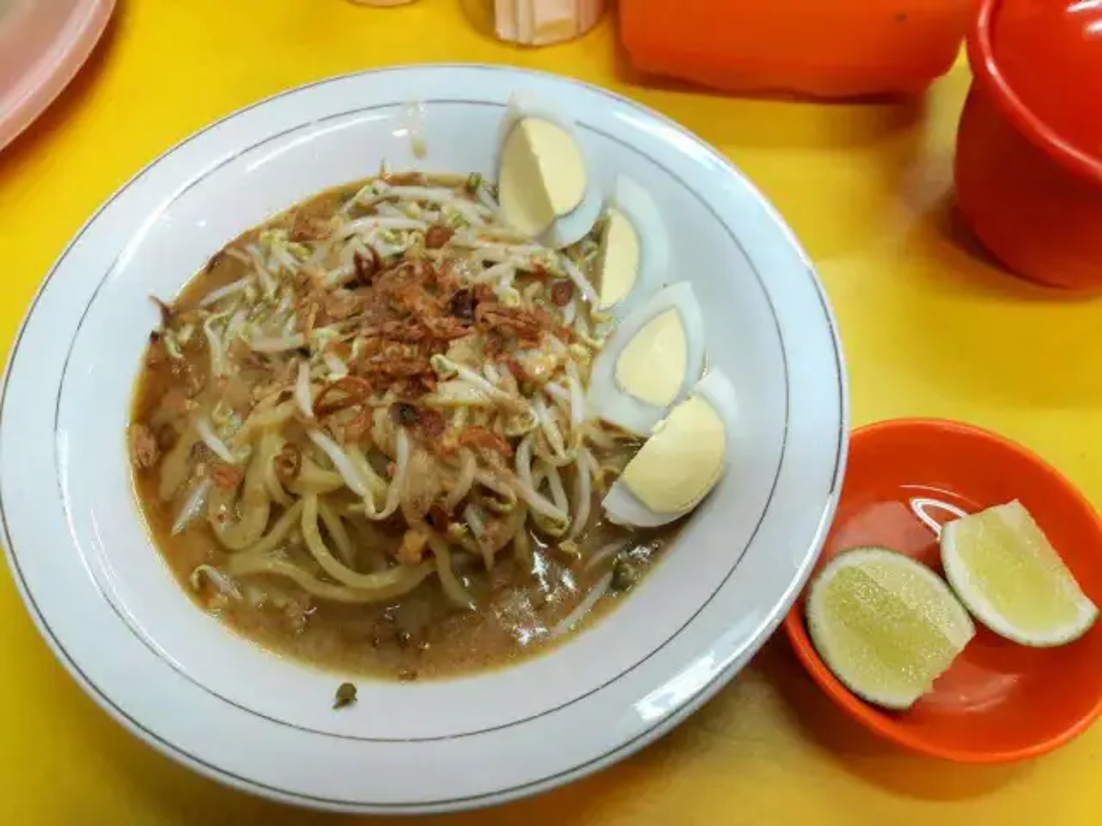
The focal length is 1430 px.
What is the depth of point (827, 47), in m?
0.482
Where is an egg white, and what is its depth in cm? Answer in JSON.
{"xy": [632, 505], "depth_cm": 38.9}
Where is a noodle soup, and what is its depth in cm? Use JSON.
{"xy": [388, 437], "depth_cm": 39.7}
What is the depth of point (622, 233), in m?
0.433
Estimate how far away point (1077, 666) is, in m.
0.374
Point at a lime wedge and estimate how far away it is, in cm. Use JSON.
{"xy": [885, 625], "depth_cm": 37.4}
